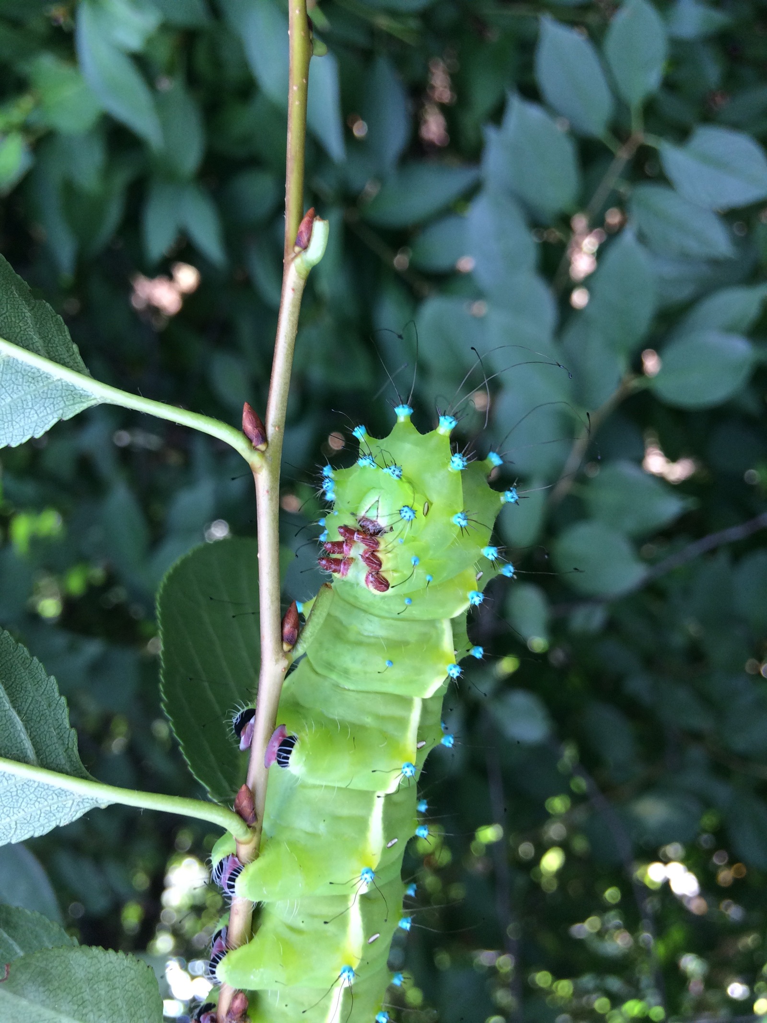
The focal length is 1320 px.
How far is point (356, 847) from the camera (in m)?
0.15
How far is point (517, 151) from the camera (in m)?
0.24
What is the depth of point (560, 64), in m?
0.23
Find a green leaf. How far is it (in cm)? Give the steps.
Pixel: (211, 657)
Opposite edges: (211, 796), (213, 544)
Apparent size = √((213 - 211)² + (796 - 544)²) = 252 px
Real size ≈ 3.0 cm
Depth = focal length × real size / apparent size = 1320 × 3.0 / 252 = 15.7 cm
